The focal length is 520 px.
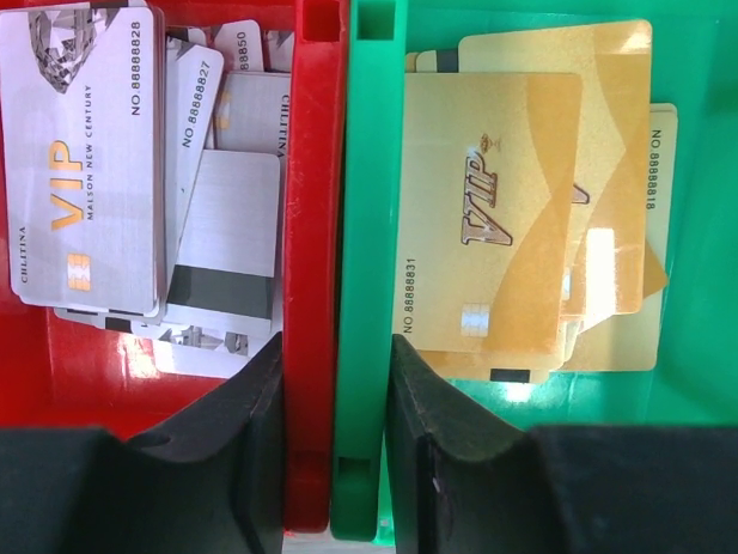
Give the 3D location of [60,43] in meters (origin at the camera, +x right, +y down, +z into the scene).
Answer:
(-0.093, -0.071, 0.152)

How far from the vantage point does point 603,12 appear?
17.0 cm

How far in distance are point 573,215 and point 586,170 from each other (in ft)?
0.05

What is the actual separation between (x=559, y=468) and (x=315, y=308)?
0.08 meters

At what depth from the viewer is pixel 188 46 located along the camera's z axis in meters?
0.15

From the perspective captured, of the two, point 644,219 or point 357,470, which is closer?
point 357,470

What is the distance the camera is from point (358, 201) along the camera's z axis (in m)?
0.10

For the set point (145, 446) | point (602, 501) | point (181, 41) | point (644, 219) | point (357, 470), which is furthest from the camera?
point (644, 219)

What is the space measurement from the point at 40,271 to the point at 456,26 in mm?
160

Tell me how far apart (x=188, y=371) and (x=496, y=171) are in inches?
4.80

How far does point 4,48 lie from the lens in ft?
0.51

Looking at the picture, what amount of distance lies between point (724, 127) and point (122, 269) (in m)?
0.20

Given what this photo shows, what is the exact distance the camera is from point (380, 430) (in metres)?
0.11

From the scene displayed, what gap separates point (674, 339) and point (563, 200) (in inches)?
2.84

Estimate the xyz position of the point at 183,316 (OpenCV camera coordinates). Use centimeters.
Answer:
(-6.1, 1.3, 16.8)

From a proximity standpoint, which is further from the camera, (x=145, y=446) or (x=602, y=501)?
(x=145, y=446)

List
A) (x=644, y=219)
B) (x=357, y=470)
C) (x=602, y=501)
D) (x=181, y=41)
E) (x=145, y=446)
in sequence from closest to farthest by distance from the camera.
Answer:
(x=602, y=501), (x=145, y=446), (x=357, y=470), (x=181, y=41), (x=644, y=219)

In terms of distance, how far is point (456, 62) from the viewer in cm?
16.3

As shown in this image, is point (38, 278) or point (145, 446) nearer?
point (145, 446)

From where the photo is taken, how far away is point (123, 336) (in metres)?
0.18

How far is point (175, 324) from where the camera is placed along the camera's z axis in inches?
6.66

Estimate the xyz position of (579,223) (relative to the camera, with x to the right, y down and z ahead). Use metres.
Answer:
(0.068, -0.018, 0.171)

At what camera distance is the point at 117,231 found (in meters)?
0.16
